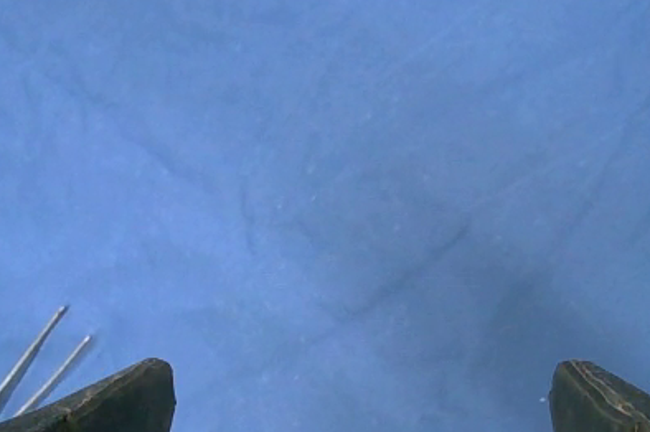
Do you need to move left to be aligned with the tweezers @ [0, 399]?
yes
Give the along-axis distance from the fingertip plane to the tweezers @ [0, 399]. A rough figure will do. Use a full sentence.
Moving straight along its axis, the tool tip reaches the level of the tweezers @ [0, 399] after 3in.
